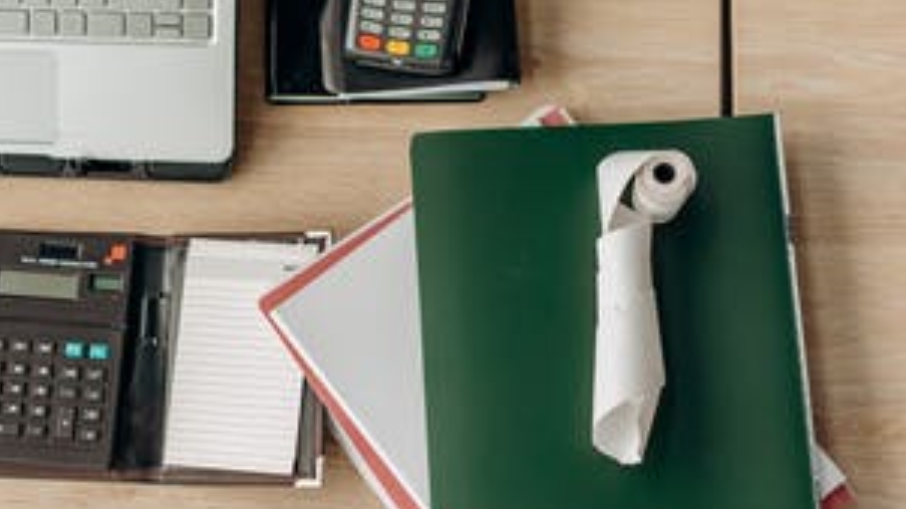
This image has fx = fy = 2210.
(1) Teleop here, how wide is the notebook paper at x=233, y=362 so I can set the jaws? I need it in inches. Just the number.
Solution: 2.9
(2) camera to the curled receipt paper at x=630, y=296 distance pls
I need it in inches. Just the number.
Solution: 50.3
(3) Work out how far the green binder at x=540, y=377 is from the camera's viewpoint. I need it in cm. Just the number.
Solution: 130.4
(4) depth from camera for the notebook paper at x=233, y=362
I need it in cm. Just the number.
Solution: 139.0
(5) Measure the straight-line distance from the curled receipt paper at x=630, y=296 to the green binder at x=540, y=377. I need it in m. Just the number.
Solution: 0.074
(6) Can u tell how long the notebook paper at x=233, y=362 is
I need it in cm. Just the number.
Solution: 14.2
